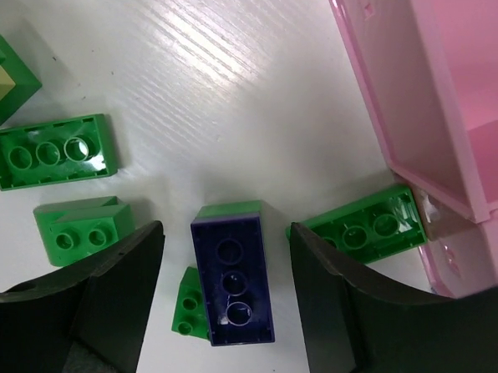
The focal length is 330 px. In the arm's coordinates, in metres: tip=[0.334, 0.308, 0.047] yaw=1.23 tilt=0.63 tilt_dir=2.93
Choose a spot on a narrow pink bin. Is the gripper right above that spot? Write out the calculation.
Narrow pink bin: pixel (423, 45)
Spot straight below the gripper: (225, 228)
Offset right in the picture ~ 0.059 m
Offset up in the picture ~ 0.070 m
Picture right, in the arm's axes = (cos(yaw), sin(yaw)) = (cos(1.23), sin(1.23)) = (0.334, 0.942)
Picture up, in the arm's axes = (-sin(yaw), cos(yaw)) = (-0.942, 0.334)
Move = offset right * picture right + offset up * picture up = 0.059 * (0.334, 0.942) + 0.070 * (-0.942, 0.334) = (-0.046, 0.079) m
Goal = tip + move = (0.334, 0.308) + (-0.046, 0.079) = (0.288, 0.387) m
Length of the move = sqrt((-0.046)**2 + 0.079**2) = 0.091 m
Lined up (within 0.02 m)? 0.091 >= 0.02, so no
